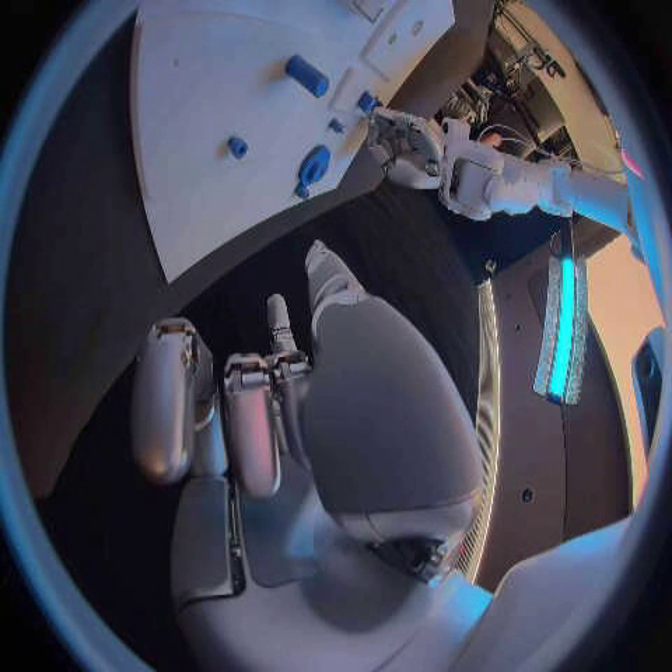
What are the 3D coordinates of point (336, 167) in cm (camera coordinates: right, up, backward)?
(1.1, 27.6, -32.8)

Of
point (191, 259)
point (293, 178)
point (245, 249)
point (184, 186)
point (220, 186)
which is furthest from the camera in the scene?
point (245, 249)

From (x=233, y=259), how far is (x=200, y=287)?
7.1 cm

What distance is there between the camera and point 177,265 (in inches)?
6.89

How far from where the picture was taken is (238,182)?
167 mm

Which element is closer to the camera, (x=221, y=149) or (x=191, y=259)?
(x=221, y=149)

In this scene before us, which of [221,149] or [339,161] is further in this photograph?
[339,161]

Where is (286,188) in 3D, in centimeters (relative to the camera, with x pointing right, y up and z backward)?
(-7.2, 18.7, -25.9)

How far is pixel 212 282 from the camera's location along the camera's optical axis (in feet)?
0.953

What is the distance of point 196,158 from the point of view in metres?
0.101

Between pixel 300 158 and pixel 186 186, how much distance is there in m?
0.170

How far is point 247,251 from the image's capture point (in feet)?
1.077

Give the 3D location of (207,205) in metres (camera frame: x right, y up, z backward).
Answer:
(-0.129, 0.109, -0.153)

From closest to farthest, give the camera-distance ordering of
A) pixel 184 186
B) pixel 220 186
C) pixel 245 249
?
1. pixel 184 186
2. pixel 220 186
3. pixel 245 249

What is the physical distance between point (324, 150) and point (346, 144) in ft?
0.260

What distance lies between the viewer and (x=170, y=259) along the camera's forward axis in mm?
159

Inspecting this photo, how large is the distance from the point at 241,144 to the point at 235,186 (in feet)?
0.210

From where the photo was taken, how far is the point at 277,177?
220mm

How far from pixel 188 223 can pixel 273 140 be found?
0.115 metres

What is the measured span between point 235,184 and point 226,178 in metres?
0.021

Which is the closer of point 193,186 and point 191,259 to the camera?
point 193,186

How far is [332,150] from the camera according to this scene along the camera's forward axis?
266 mm

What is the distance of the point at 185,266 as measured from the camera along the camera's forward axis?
0.629 feet
